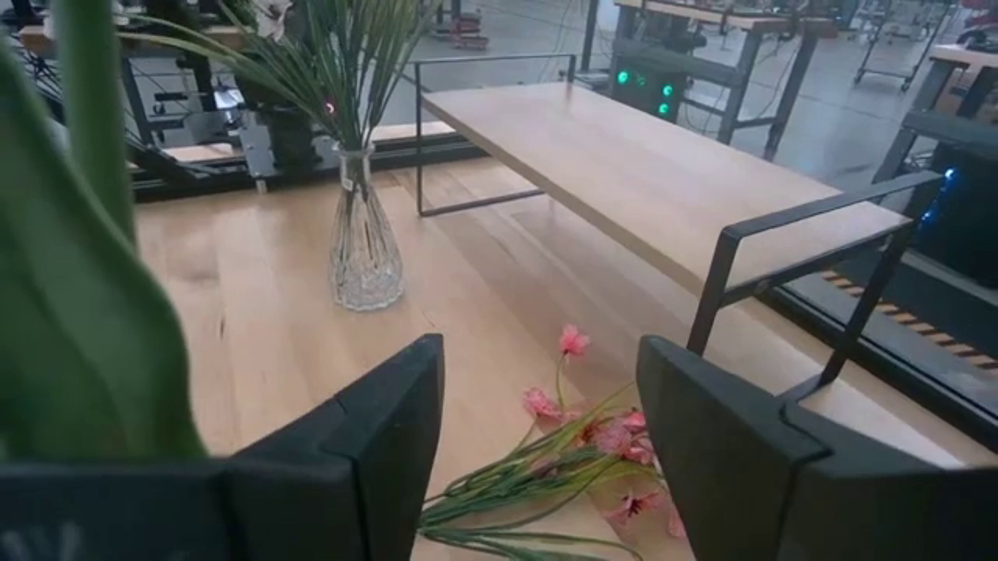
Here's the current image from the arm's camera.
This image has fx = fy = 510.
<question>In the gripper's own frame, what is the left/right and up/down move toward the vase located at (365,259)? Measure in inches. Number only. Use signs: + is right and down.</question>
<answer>[-5.1, 3.5]</answer>
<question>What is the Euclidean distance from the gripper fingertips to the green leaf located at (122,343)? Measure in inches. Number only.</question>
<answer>3.0</answer>
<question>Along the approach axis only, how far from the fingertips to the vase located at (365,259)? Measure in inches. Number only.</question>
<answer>13.0</answer>
